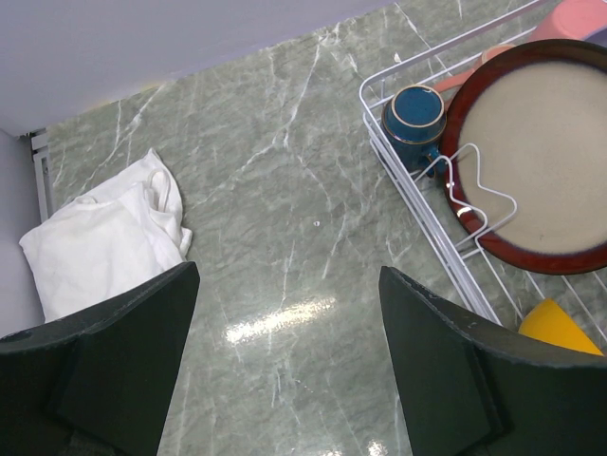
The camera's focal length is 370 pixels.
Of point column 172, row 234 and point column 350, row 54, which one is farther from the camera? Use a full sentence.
Between point column 350, row 54 and point column 172, row 234, the object deeper in the scene is point column 350, row 54.
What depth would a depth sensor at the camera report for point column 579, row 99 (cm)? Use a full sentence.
By my estimate, point column 579, row 99 is 29.5 cm from the camera.
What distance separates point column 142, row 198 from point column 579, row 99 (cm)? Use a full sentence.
A string stretched from point column 142, row 198 to point column 579, row 99 would measure 45.1 cm.
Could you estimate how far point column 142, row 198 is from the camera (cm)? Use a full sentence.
Point column 142, row 198 lies at roughly 45.2 cm from the camera.
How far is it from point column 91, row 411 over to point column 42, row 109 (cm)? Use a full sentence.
Point column 42, row 109 lies at a distance from point column 91, row 411 of about 58.0 cm.
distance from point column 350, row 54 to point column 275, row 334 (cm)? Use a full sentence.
As the crow flies, point column 350, row 54 to point column 275, row 334 is 38.3 cm.
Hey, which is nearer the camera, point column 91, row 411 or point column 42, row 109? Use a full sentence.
Comparing how far point column 91, row 411 and point column 42, row 109 are from the camera, the nearer is point column 91, row 411.
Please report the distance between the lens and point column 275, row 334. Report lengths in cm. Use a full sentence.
Along the camera's viewing axis, point column 275, row 334 is 42.1 cm out.
